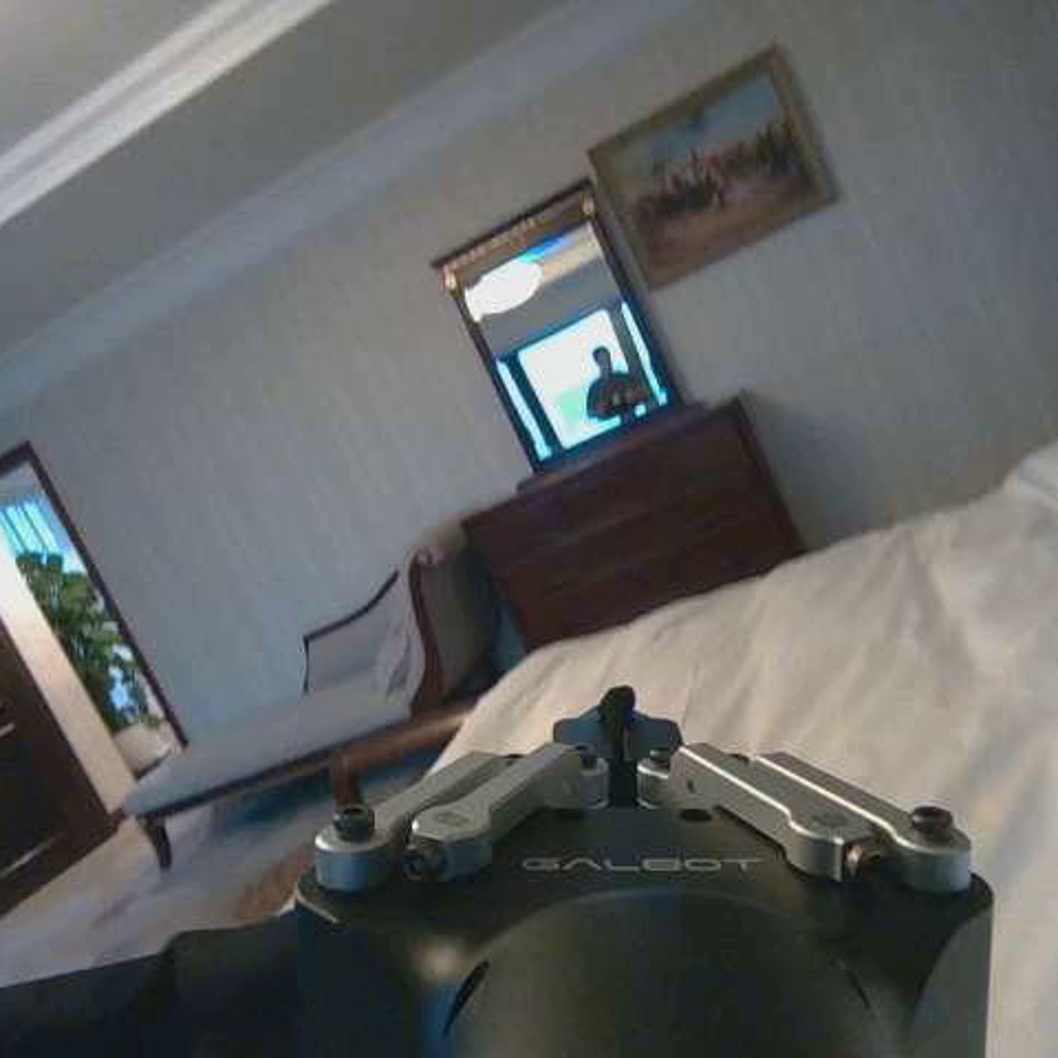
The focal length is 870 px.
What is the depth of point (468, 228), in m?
3.590
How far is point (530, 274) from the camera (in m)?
3.551
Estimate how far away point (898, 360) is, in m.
3.368
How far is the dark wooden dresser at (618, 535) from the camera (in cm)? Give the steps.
Physical size: about 110.9 cm
Opposite edges: (499, 587), (768, 470)
Apparent size = sqrt((768 - 499)^2 + (587 - 470)^2) = 293 px
Distance from the camera = focal length * physical size / apparent size = 870 * 110.9 / 293 = 329.3 cm
